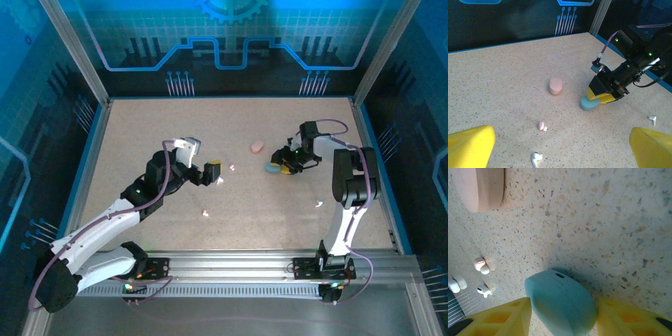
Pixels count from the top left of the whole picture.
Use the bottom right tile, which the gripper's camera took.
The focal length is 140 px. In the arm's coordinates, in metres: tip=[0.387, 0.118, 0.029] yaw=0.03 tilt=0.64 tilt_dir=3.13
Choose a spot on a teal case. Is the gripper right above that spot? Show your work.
Teal case: at (556, 295)
Spot straight below the gripper: (562, 304)
Offset right in the picture ≈ 0.002 m
Offset up in the picture ≈ 0.015 m
Picture right, in the arm's axes = (cos(yaw), sin(yaw)) = (cos(0.03), sin(0.03)) = (1.000, 0.030)
Picture up, in the arm's axes = (-sin(yaw), cos(yaw)) = (-0.030, 1.000)
Move = offset right · picture right + offset up · picture up = 0.002 · (1.000, 0.030) + 0.015 · (-0.030, 1.000) = (0.002, 0.015) m
Target = tip + move = (0.387, 0.118) + (0.002, 0.015) = (0.389, 0.133) m
Length of the move = √(0.002² + 0.015²) = 0.015 m
Lined up (within 0.02 m)? 0.015 < 0.02, so yes
